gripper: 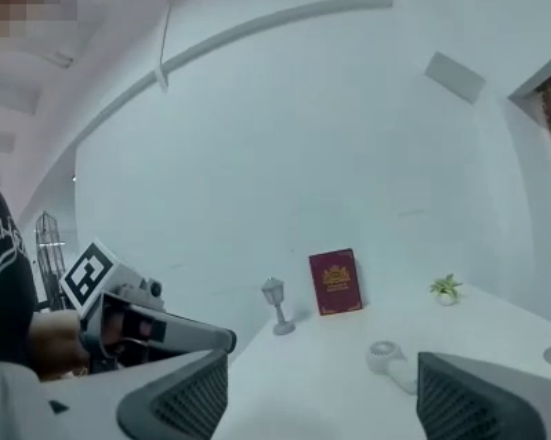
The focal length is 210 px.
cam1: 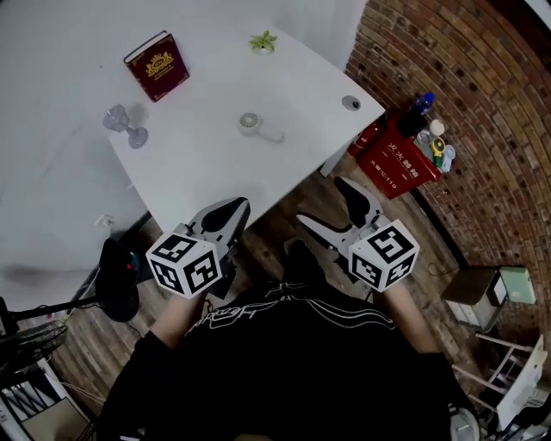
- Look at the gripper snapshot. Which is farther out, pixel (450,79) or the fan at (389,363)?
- Pixel (450,79)
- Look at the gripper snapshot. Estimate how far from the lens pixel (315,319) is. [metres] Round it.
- 0.67 m
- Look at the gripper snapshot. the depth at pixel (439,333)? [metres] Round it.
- 0.35 m
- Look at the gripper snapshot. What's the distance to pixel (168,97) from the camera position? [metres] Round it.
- 1.04 m
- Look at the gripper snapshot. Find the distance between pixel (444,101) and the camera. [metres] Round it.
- 0.62 m
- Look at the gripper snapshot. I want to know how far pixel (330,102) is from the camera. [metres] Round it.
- 0.76 m
